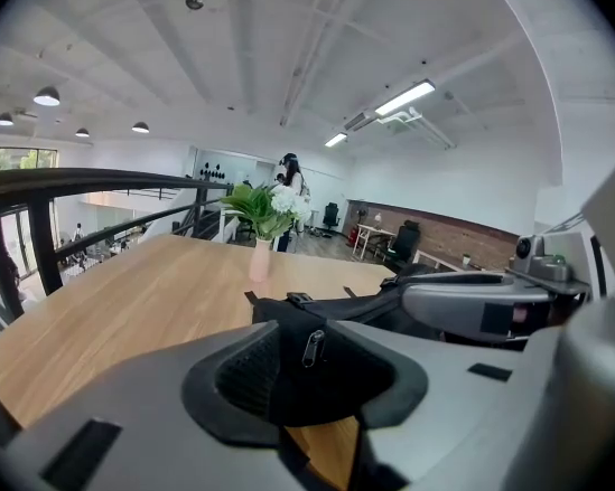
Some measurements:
larger camera distance the spot at pixel (313, 294) or the spot at pixel (275, 95) = The spot at pixel (275, 95)
proximity winner the spot at pixel (260, 103) vs the spot at pixel (424, 114) = The spot at pixel (424, 114)
the spot at pixel (206, 135) vs the spot at pixel (186, 214) depth delta = 0.86 m
the spot at pixel (180, 312) camera distance = 0.28 m
Euclidean the spot at pixel (180, 312)–the spot at pixel (275, 95) = 4.88 m
